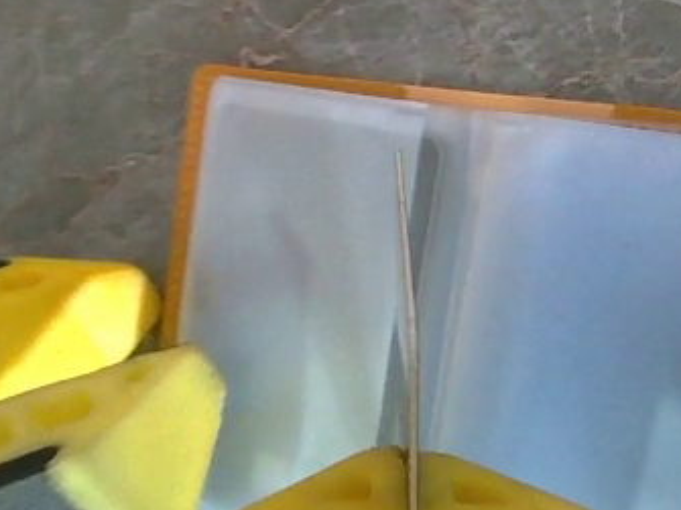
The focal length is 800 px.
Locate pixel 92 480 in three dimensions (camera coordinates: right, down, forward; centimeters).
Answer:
(-3.9, 3.6, 13.4)

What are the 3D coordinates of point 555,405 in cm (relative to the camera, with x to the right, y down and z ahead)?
(3.5, 2.4, 12.7)

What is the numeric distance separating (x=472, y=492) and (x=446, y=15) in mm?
98

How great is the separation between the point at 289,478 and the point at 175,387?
31mm

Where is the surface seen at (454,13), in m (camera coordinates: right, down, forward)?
(0.022, -0.046, 0.148)

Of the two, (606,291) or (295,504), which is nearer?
(295,504)

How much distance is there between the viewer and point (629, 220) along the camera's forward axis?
0.12 meters

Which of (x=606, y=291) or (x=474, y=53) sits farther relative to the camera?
(x=474, y=53)

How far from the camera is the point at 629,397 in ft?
0.39

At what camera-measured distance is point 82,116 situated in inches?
8.92

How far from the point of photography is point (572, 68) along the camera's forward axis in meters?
0.13

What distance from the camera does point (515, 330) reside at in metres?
0.13

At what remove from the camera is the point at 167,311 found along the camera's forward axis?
7.85 inches

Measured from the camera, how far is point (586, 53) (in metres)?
0.13

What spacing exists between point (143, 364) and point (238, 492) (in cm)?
3.9

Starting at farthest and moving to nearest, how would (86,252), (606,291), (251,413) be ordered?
(86,252), (251,413), (606,291)

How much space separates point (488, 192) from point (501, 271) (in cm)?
1.4

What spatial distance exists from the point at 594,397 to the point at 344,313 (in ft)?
0.17

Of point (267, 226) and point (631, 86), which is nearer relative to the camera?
point (631, 86)

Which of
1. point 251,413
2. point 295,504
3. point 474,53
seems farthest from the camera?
point 251,413

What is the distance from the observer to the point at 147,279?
202mm

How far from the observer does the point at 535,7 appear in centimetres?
13.7
